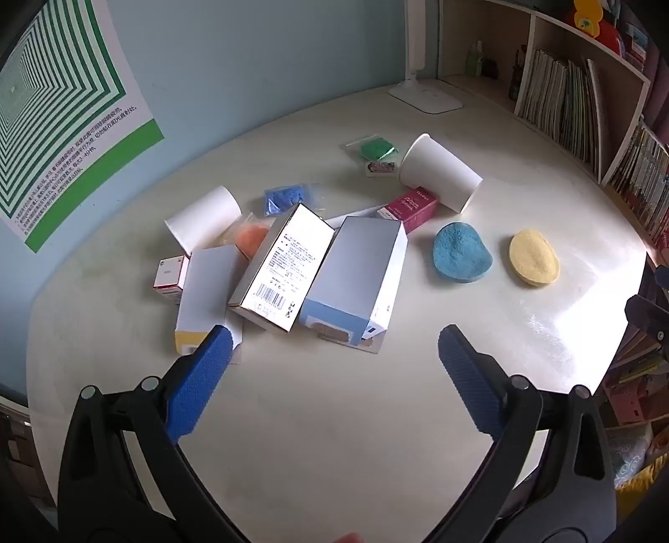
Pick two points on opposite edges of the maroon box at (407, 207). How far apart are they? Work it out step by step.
Physical span ≈ 3.7 cm
Opposite edges: (401, 197), (419, 225)
Span in the image = √((419 − 401)² + (225 − 197)²) = 33 px
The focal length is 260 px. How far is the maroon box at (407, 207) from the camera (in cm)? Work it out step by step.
Depth = focal length × physical span / span in the image = 260 × 3.7 / 33 = 29.2 cm
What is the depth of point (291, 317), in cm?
21.2
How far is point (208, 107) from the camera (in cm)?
39.0
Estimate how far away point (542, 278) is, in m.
0.217
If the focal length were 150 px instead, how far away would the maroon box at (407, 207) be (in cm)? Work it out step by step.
Depth = focal length × physical span / span in the image = 150 × 3.7 / 33 = 16.8 cm
